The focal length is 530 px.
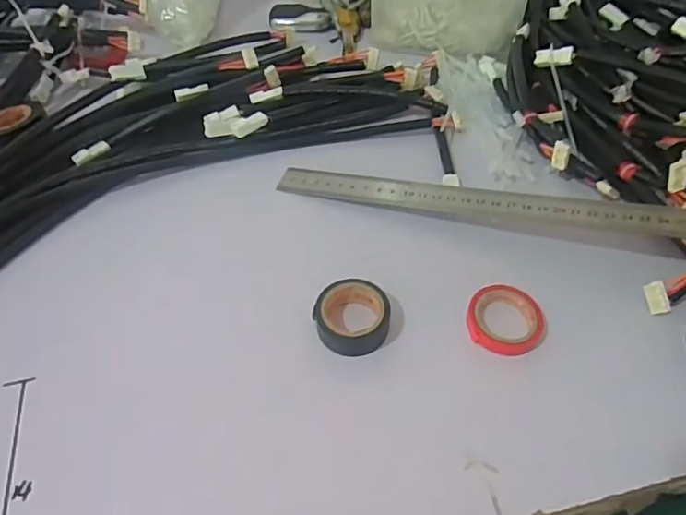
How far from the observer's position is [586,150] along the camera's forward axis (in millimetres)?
408

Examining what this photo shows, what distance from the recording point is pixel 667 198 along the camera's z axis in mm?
350

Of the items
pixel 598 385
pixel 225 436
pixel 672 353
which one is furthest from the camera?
pixel 225 436

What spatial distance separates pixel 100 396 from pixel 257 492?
5.50 inches

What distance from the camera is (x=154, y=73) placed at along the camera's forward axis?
472 mm

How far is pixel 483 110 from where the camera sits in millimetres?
448

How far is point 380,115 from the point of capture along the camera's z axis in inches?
17.53

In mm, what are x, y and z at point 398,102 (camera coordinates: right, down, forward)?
(46, -129, 444)

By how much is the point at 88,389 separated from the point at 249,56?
297mm

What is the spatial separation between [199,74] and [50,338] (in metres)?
0.25

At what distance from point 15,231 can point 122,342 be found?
4.19 inches

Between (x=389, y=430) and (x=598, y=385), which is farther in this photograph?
(x=389, y=430)

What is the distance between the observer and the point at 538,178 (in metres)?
0.41

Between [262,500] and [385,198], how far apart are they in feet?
0.82

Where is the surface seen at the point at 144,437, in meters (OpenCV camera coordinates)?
(-0.144, 0.131, 0.386)

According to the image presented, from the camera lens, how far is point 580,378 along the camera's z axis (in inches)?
14.69

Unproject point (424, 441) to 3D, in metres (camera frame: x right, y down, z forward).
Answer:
(0.066, 0.149, 0.433)

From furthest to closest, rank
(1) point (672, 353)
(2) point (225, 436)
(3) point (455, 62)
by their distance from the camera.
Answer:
(3) point (455, 62) > (2) point (225, 436) > (1) point (672, 353)

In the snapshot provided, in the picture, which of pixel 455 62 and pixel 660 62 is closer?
pixel 660 62

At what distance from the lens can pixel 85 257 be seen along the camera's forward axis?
38.7 cm

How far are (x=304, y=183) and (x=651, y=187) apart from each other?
24.2 centimetres

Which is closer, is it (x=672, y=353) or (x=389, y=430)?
(x=672, y=353)

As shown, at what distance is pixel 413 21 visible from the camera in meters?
0.49
